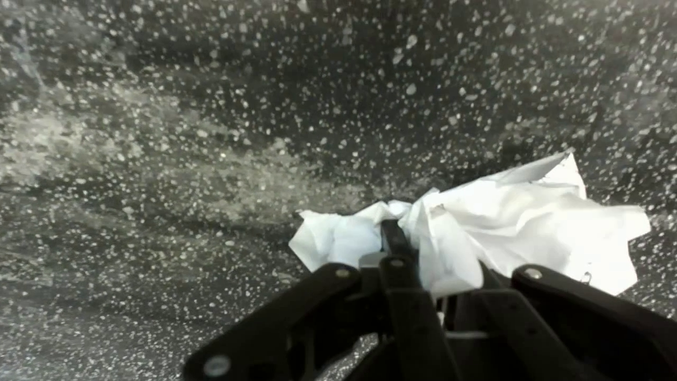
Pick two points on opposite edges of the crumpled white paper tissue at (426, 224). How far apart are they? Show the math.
Real size ≈ 14.2 cm
Endpoints: (299, 227), (649, 221)
Size in the image = sqrt((649 - 299)^2 + (227 - 221)^2) = 350 px
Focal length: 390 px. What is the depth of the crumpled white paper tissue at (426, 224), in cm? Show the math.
Distance from the camera = focal length * real size / size in the image = 390 * 14.2 / 350 = 15.8 cm
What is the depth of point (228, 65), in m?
0.144
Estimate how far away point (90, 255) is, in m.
0.196
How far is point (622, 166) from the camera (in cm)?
15.6
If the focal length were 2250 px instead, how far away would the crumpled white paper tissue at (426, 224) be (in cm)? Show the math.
Distance from the camera = focal length * real size / size in the image = 2250 * 14.2 / 350 = 91.3 cm
